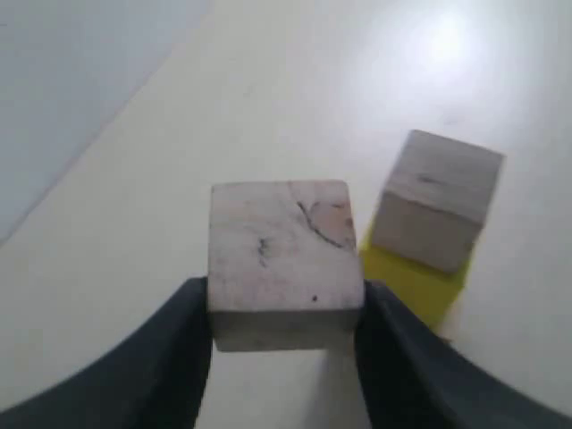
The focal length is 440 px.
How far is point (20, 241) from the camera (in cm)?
43.0
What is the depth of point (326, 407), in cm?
6.3
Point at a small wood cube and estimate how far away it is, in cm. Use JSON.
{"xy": [287, 277], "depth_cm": 10.8}
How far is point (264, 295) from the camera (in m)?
0.105
